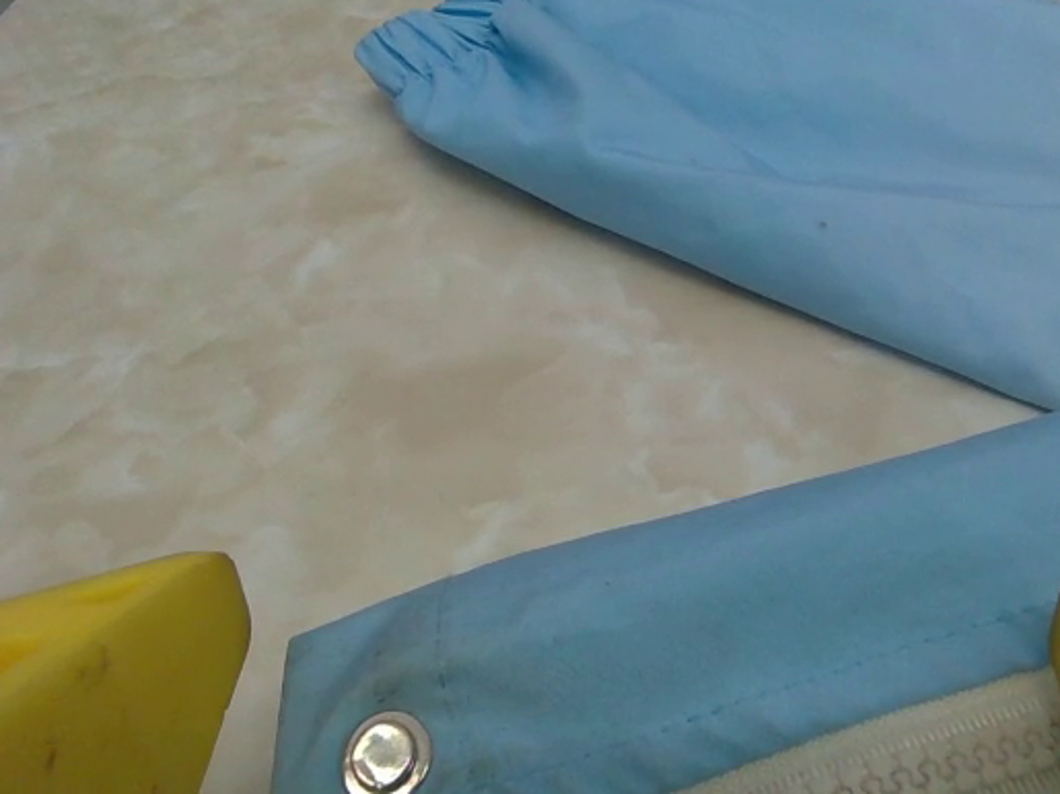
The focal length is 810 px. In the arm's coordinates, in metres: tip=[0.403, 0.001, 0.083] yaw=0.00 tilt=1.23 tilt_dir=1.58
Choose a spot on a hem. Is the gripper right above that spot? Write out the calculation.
Hem: at (676, 632)
Spot straight below the gripper: (647, 643)
Gap right in the picture ~ 0.004 m
Gap up in the picture ~ 0.001 m
Picture right, in the arm's axes = (cos(yaw), sin(yaw)) = (cos(0.00), sin(0.00)) = (1.000, 0.000)
Picture up, in the arm's axes = (-sin(yaw), cos(yaw)) = (0.000, 1.000)
Move = gap right * picture right + gap up * picture up = 0.004 * (1.000, 0.000) + 0.001 * (0.000, 1.000) = (0.004, 0.001) m
Target = tip + move = (0.403, 0.001) + (0.004, 0.001) = (0.407, 0.002) m
Length of the move = sqrt(0.004**2 + 0.001**2) = 0.004 m
Lined up (within 0.02 m)? 0.004 < 0.02, so yes
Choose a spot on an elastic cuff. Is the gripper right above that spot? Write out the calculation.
Elastic cuff: at (441, 13)
Spot straight below the gripper: (647, 643)
Gap right in the picture ~ -0.075 m
Gap up in the picture ~ 0.234 m
Picture right, in the arm's axes = (cos(yaw), sin(yaw)) = (cos(0.00), sin(0.00)) = (1.000, 0.000)
Picture up, in the arm's axes = (-sin(yaw), cos(yaw)) = (0.000, 1.000)
Move = gap right * picture right + gap up * picture up = -0.075 * (1.000, 0.000) + 0.234 * (0.000, 1.000) = (-0.075, 0.234) m
Target = tip + move = (0.403, 0.001) + (-0.075, 0.234) = (0.328, 0.235) m
Length of the move = sqrt((-0.075)**2 + 0.234**2) = 0.246 m
Lined up (within 0.02 m)? 0.246 >= 0.02, so no
